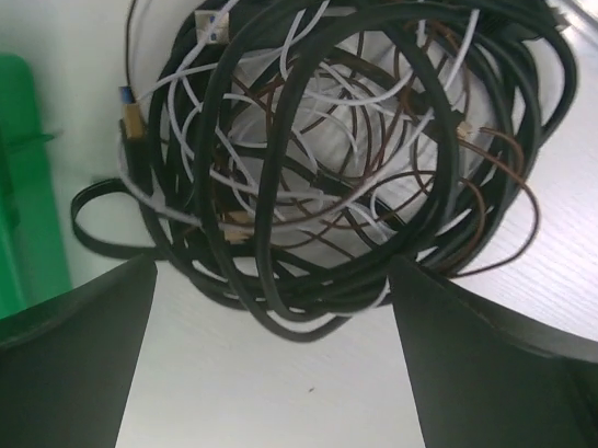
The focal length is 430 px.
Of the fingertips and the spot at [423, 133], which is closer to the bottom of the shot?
The fingertips are nearer the bottom of the shot than the spot at [423, 133].
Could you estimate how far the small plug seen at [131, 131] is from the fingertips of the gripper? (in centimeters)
Estimated at 10.3 centimetres.
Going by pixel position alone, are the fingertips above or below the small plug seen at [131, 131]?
In the picture, the fingertips are below the small plug seen at [131, 131].
